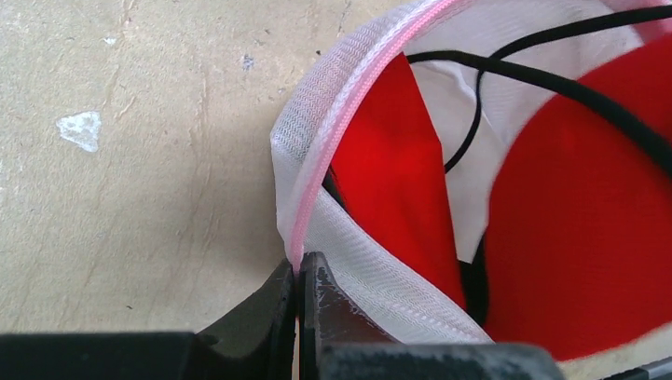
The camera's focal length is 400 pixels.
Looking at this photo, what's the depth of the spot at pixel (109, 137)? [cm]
17.3 cm
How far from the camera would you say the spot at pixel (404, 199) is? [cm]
18.6 cm
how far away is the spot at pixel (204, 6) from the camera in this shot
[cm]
19.7 cm
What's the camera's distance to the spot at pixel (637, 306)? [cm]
11.9 cm
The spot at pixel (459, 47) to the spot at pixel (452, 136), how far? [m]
0.053 m
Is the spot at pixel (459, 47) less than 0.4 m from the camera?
yes
